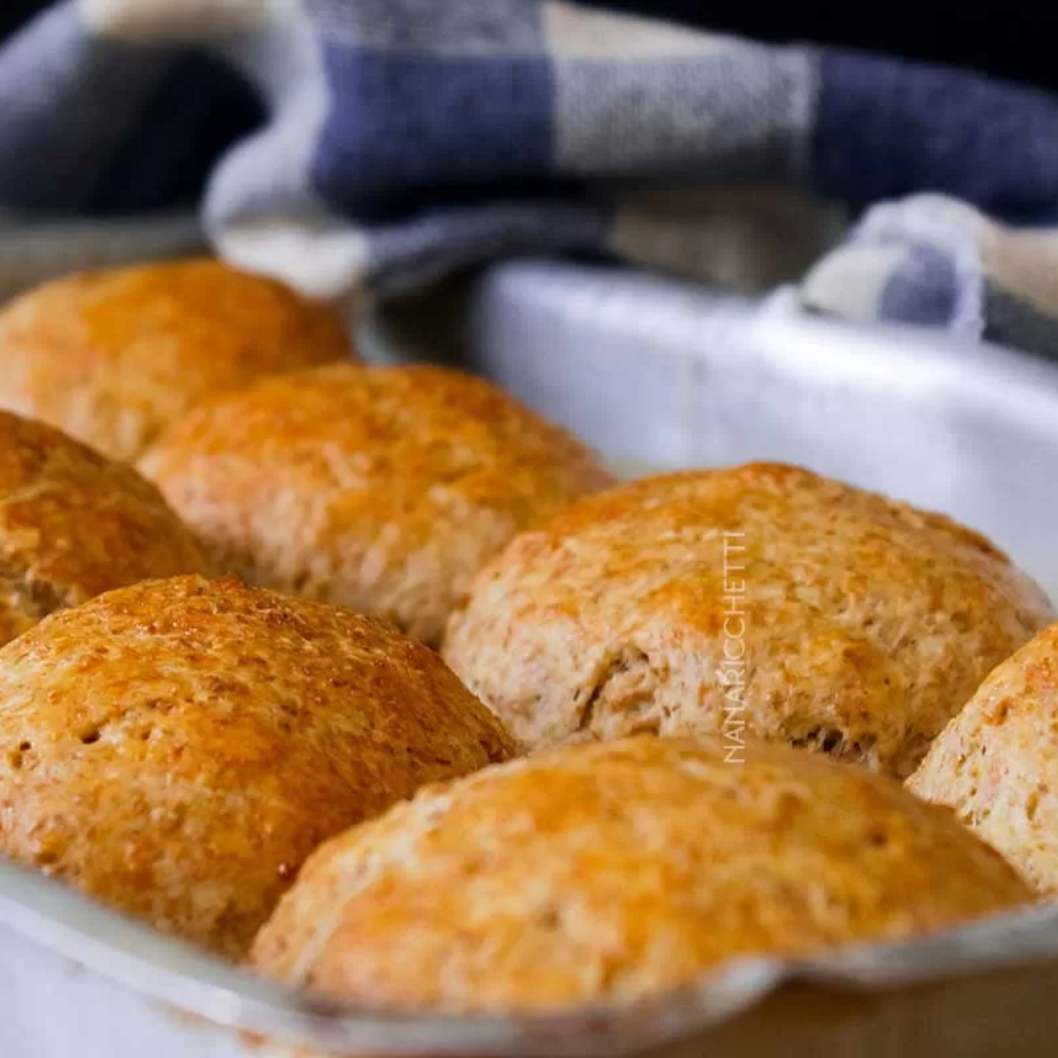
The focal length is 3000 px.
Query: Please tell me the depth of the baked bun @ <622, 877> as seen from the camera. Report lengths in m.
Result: 0.315
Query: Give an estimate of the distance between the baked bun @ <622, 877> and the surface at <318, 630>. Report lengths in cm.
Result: 9.7
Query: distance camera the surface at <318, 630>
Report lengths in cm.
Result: 40.2
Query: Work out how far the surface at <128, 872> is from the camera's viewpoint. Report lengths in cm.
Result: 36.2
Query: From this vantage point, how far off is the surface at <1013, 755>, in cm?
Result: 38.3
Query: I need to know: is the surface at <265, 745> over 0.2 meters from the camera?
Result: Yes
